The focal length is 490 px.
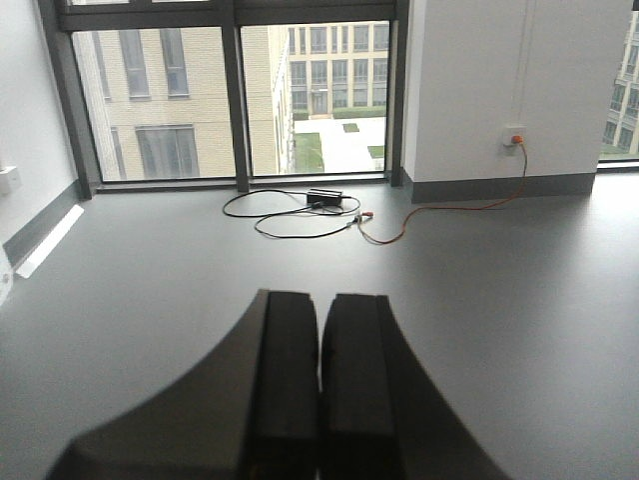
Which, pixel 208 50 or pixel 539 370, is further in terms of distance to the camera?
pixel 208 50

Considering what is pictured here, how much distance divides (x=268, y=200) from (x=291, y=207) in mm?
154

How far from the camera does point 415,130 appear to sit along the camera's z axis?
7.500 ft

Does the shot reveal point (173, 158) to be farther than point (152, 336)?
Yes

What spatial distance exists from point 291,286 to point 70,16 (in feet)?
5.686

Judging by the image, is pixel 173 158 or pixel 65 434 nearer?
pixel 65 434

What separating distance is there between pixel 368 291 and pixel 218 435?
1686mm

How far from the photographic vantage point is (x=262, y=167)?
2.699 metres

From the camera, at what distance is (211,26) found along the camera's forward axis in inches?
94.57

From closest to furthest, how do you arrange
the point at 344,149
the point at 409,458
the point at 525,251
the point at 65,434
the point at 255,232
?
the point at 409,458 → the point at 65,434 → the point at 525,251 → the point at 255,232 → the point at 344,149

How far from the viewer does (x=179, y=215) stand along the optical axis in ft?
7.756

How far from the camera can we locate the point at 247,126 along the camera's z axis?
2.594 m

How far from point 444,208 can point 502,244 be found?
0.397 m

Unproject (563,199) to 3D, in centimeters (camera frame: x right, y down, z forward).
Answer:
(121.5, -8.4, 237.0)

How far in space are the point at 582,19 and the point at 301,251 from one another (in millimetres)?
1555

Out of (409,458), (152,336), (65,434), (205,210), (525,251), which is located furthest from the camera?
(205,210)

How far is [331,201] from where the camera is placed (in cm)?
242.6

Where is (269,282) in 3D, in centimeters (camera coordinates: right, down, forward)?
(-15.0, 24.0, 179.9)

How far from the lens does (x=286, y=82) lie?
8.276 ft

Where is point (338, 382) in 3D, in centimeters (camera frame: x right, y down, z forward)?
(0.5, 3.0, 8.8)

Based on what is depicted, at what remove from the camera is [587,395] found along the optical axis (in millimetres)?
1264

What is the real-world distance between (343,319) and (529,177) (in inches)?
99.06

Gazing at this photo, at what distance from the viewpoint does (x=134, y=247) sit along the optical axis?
6.842ft
